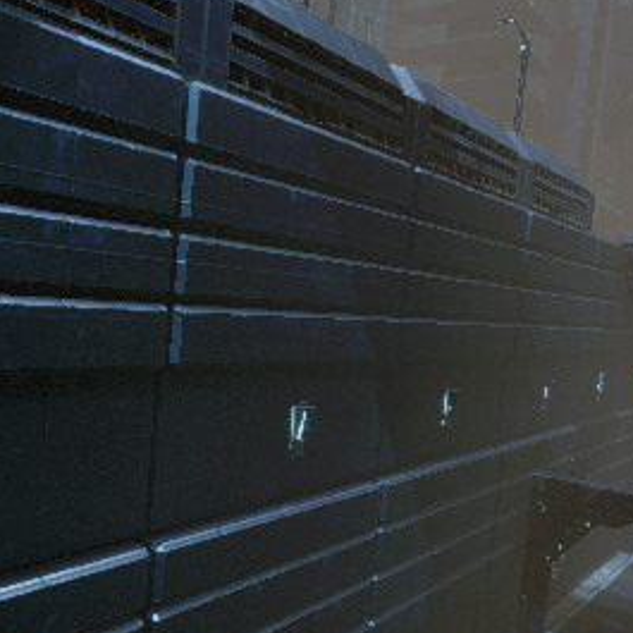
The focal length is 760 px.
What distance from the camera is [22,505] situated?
822 cm

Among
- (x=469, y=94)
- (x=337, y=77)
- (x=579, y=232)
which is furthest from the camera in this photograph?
(x=469, y=94)

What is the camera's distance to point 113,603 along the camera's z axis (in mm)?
9158

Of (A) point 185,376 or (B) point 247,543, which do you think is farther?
(B) point 247,543

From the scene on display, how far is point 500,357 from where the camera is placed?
62.3 feet

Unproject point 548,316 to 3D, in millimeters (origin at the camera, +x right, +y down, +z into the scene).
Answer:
(6248, 84, 21320)

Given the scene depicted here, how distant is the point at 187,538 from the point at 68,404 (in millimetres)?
2839

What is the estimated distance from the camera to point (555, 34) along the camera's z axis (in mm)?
61688

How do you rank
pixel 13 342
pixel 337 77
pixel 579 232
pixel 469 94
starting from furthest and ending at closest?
pixel 469 94
pixel 579 232
pixel 337 77
pixel 13 342

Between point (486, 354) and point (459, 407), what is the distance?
1.41 metres

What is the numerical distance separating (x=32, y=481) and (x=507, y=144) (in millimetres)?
14756

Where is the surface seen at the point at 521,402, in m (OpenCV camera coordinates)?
(5.50, 2.40, 20.97)

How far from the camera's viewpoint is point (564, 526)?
21.2m

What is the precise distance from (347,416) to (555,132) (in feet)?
176

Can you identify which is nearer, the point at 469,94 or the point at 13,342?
the point at 13,342

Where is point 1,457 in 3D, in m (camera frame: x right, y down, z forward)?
(-3.41, 1.54, 7.96)

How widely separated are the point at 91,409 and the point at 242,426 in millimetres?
2890

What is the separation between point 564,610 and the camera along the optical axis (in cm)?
2472

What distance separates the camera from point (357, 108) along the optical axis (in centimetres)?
1348

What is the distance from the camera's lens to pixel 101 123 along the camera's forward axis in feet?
28.1

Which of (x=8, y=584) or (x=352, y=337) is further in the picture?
(x=352, y=337)

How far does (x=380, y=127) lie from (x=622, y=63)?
5524cm

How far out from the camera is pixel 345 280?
12.8 meters
